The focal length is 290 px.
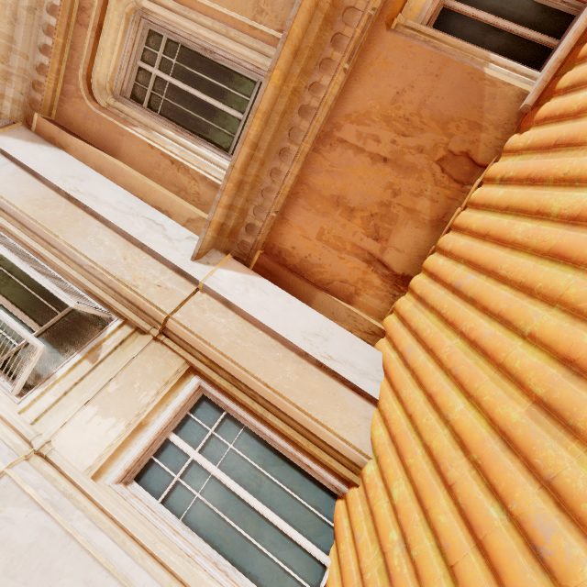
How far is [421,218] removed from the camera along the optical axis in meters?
3.25

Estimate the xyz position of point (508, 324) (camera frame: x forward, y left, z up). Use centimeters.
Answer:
(208, -152, -22)

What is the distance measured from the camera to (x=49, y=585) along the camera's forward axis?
6.69 feet

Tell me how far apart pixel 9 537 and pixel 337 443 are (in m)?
2.61

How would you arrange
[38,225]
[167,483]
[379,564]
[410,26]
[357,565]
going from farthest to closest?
1. [38,225]
2. [410,26]
3. [167,483]
4. [357,565]
5. [379,564]

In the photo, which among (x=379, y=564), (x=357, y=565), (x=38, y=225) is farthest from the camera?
(x=38, y=225)

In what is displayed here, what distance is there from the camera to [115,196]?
12.8 ft

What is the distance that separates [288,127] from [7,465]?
4.07 m

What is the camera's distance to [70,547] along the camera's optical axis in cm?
216

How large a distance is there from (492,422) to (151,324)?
10.6ft

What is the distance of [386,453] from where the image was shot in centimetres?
260

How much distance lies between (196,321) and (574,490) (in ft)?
10.2

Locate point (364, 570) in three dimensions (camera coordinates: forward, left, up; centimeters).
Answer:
(228, -55, -215)

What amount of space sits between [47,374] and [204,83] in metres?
4.16

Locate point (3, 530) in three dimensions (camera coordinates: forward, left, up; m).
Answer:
(2.15, 2.12, -1.73)

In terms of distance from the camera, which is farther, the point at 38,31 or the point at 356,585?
the point at 38,31

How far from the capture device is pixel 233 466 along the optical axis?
9.72 feet

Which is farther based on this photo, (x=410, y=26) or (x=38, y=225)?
(x=38, y=225)

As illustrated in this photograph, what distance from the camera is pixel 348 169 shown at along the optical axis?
11.1ft

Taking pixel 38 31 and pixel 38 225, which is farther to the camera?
pixel 38 31

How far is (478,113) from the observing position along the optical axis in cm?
293

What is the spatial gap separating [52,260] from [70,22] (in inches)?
132

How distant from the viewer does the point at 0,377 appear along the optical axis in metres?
2.88
